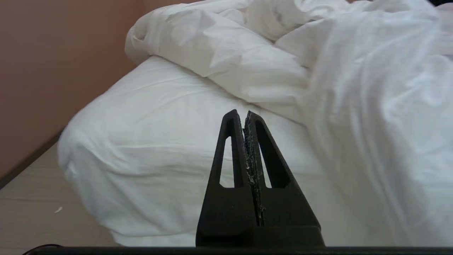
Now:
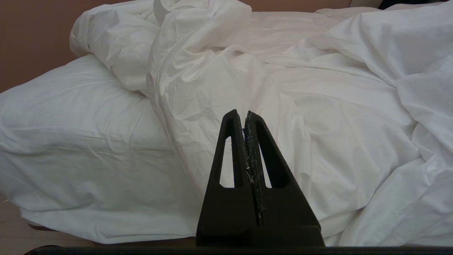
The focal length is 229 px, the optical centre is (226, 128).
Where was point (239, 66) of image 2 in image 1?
out of view
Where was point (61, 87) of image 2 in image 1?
[159, 97]
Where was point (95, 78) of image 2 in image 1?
[188, 85]
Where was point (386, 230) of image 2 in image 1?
out of view
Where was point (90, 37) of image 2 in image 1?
[166, 38]
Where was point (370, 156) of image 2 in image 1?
out of view
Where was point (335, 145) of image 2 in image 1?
out of view
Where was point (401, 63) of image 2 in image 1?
out of view
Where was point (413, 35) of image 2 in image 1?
out of view
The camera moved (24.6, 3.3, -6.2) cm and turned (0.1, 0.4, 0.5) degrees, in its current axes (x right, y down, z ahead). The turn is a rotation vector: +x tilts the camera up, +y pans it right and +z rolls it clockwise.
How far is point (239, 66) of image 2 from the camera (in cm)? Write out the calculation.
Match in image 1: out of view, so can't triangulate
Depth: about 31.6 cm
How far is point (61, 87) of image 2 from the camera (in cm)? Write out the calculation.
Match in image 1: (159, 97)
Lens distortion: small
Corrected for the turn = (159, 97) rotated by (-0.1, -0.4, -0.5) degrees = (157, 98)
Parallax in x = 157 - 61 = 96 px
Pixels from centre = 157 - 226 = -69 px
Depth = (focal length * move right - pixels from centre * move ahead) / parallax = (229 * 24.6 - (-69) * (-6.2)) / 96 = (5633.4 - 427.8) / 96 = 5205.6 / 96 = 54.2 cm
